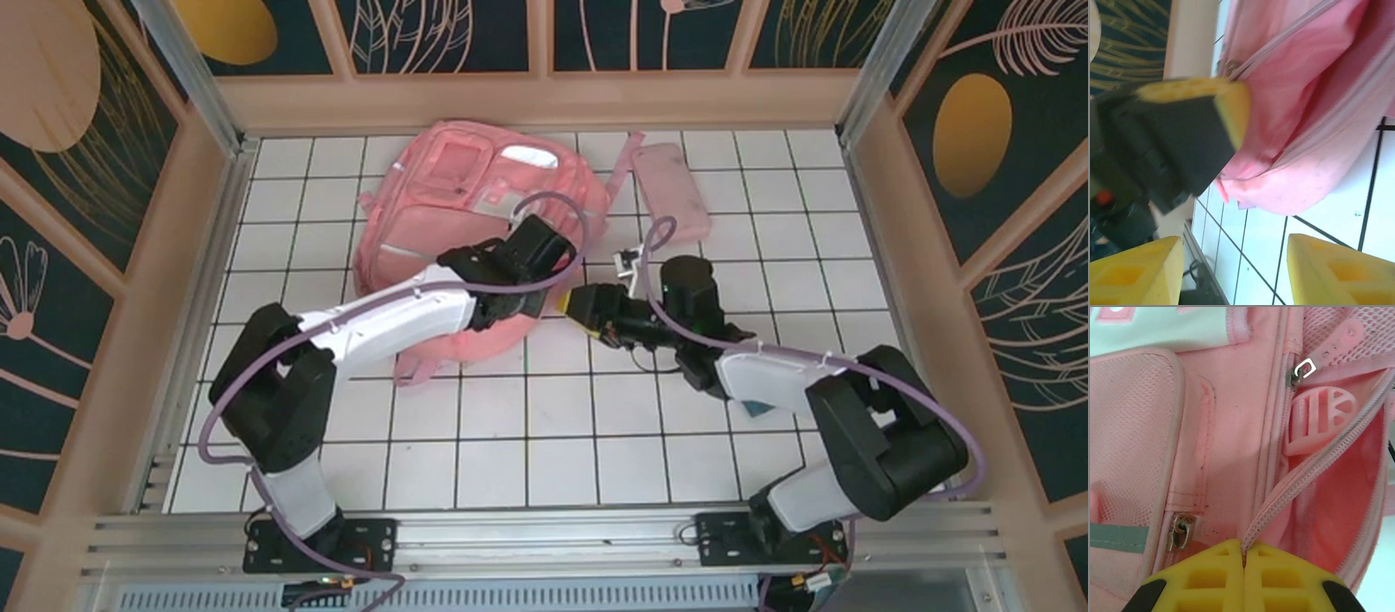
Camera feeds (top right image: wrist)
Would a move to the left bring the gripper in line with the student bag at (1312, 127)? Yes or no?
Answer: no
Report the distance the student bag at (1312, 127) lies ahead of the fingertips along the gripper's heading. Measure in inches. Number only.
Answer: 3.2
